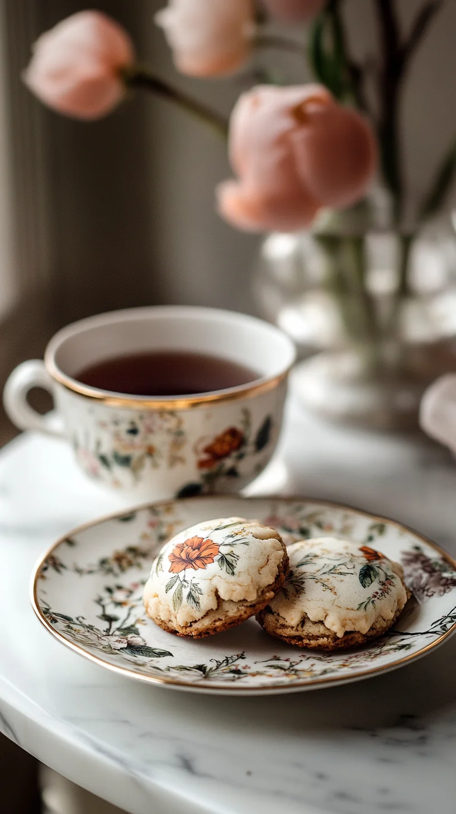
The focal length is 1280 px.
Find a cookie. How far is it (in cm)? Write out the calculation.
Location: (335, 596)
Edges: (256, 617), (403, 578)
Size in the image = √((403 − 256)² + (617 − 578)²) = 152 px
Physical size ≈ 5.1 cm
Depth = focal length × physical size / size in the image = 1280 × 5.1 / 152 = 42.9 cm
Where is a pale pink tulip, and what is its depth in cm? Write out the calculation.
Location: (295, 158)
Edges: (220, 205), (360, 116)
Size in the image = √((360 − 220)² + (205 − 116)²) = 166 px
Physical size ≈ 6.8 cm
Depth = focal length × physical size / size in the image = 1280 × 6.8 / 166 = 52.4 cm
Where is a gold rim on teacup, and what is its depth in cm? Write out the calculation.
Location: (164, 401)
Edges: (46, 369), (286, 378)
Size in the image = √((286 − 46)² + (378 − 369)²) = 240 px
Physical size ≈ 9.7 cm
Depth = focal length × physical size / size in the image = 1280 × 9.7 / 240 = 51.7 cm
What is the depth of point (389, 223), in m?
0.613
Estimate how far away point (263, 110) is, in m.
0.524
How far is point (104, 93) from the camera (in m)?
0.571
